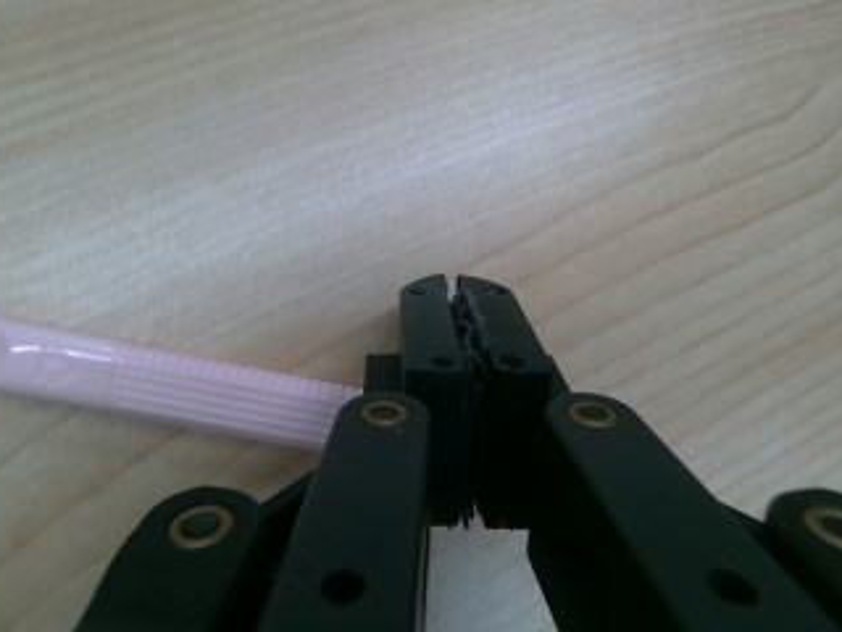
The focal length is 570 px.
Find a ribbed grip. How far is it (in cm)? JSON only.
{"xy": [164, 388], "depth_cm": 10.3}
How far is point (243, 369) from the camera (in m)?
0.11
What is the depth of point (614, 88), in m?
0.12
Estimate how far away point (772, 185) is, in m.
0.13
